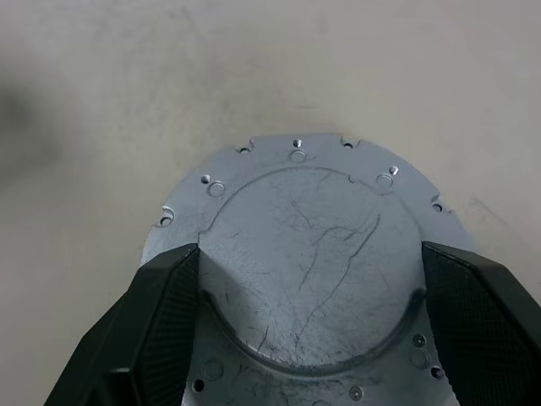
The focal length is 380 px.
Question: What is the distance between the camera and the lid located at (299, 203)? (in mm) Answer in a sentence.
Answer: The z-distance from the camera to the lid located at (299, 203) is 102 mm.

Question: The spot at pixel (172, 155) is how far from the camera? (in mm) Answer in a sentence.
Answer: The estimated depth of the spot at pixel (172, 155) from the camera is 166 mm.

Question: What's the range from the camera to the spot at pixel (237, 289)? (in mm) Answer in a sentence.
Answer: The spot at pixel (237, 289) appears at a camera distance of 91 mm.

Question: How much is the distance from the spot at pixel (162, 401) to the lid located at (299, 203)? (in mm) Answer in a sentence.
Answer: The vector from the spot at pixel (162, 401) to the lid located at (299, 203) has a length of 57 mm.

